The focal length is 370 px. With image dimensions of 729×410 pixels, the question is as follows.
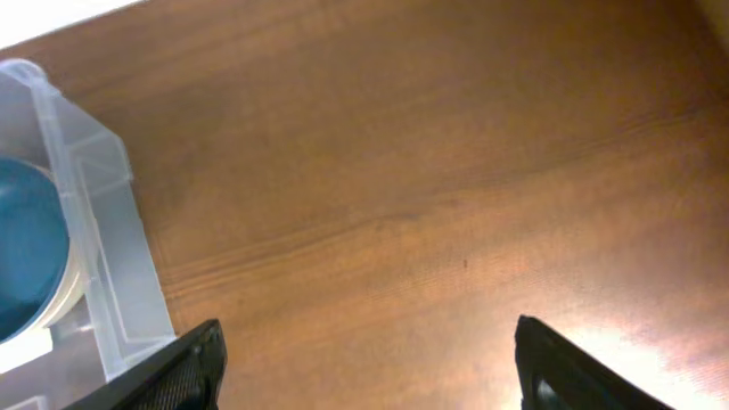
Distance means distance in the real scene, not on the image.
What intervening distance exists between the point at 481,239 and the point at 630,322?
0.586 feet

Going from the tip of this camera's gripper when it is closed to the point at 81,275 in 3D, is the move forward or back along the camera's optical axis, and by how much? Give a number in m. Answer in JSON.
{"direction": "forward", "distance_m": 0.214}

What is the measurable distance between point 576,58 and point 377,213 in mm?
319

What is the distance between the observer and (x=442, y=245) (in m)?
0.425

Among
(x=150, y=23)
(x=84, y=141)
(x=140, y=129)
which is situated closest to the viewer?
(x=84, y=141)

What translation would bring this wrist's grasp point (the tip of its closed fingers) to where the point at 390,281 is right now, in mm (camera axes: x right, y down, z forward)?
(33, 54, 326)

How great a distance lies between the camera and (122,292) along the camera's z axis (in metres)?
0.346

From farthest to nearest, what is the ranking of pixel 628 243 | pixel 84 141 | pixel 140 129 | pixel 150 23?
1. pixel 150 23
2. pixel 140 129
3. pixel 628 243
4. pixel 84 141

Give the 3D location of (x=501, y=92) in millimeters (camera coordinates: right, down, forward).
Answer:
(175, -138, 459)

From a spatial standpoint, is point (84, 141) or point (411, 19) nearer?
point (84, 141)

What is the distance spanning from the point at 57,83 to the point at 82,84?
0.123ft

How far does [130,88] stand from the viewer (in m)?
0.496

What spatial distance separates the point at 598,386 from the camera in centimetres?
6.2

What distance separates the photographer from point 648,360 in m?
0.387

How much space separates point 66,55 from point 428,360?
2.058 feet

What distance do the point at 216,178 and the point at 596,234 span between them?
1.488 feet

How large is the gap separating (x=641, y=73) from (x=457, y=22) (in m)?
0.236

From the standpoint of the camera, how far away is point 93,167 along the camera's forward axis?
38.7 centimetres

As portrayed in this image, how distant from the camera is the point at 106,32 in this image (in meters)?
0.517

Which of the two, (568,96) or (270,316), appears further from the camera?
(568,96)

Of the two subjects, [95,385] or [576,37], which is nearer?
[95,385]

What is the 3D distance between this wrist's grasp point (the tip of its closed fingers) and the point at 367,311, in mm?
333

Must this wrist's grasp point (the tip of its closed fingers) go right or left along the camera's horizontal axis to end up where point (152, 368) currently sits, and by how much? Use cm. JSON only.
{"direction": "left", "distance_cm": 4.0}

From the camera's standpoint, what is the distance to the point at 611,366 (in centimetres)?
38.8

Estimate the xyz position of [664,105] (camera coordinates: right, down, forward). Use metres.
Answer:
(0.366, -0.119, 0.441)

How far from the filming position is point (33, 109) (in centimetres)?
38.6

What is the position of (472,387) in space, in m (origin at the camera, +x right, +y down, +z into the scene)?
(0.119, 0.197, 0.393)
